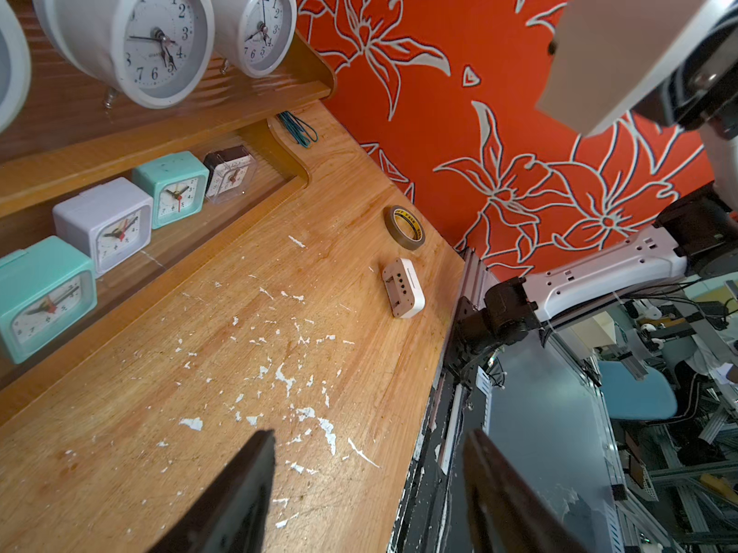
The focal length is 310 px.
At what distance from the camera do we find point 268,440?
86mm

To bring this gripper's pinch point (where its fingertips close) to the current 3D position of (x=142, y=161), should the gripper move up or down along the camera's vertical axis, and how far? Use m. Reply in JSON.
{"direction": "up", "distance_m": 0.116}

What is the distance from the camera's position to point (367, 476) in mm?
352

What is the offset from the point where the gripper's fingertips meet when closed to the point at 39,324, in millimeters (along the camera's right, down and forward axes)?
(-219, -18, 109)

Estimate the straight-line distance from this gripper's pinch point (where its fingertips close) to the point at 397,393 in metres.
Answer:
0.359

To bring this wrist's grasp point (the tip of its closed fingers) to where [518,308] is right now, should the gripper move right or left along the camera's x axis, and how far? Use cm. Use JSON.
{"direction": "right", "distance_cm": 24.4}

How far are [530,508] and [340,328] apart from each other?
0.368 metres

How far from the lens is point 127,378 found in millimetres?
262

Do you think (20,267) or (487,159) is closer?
(20,267)

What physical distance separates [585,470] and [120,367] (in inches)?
31.87

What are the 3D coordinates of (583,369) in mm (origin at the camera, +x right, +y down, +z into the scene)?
(626, 254, 922)

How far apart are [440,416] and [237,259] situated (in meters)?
0.356

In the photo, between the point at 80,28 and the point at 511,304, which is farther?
the point at 511,304

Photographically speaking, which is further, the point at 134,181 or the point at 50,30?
the point at 134,181

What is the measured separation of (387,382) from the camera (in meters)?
0.437

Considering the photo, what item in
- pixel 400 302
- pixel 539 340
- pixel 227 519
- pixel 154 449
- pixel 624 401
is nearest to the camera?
pixel 227 519

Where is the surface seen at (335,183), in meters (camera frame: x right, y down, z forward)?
(-0.066, -0.170, 0.599)

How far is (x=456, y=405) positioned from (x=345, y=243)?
307 millimetres

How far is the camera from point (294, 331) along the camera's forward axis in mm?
384

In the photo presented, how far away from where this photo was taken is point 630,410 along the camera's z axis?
143.9 centimetres

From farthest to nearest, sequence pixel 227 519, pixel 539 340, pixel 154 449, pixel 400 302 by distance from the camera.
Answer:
pixel 539 340 → pixel 400 302 → pixel 154 449 → pixel 227 519

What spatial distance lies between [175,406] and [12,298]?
13.7 centimetres

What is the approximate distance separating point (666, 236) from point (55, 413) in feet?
2.231

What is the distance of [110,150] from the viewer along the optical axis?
17.9 cm

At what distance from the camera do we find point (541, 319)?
493mm

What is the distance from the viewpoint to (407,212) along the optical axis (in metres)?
0.698

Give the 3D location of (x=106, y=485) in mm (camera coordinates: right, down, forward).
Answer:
(-190, 141, 225)
